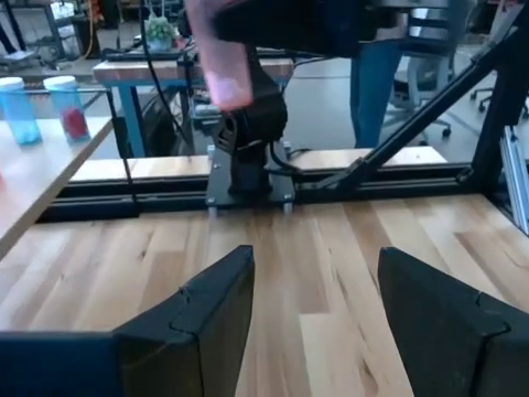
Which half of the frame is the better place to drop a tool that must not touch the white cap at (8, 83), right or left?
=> Right.
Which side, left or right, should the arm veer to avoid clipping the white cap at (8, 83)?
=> Right.
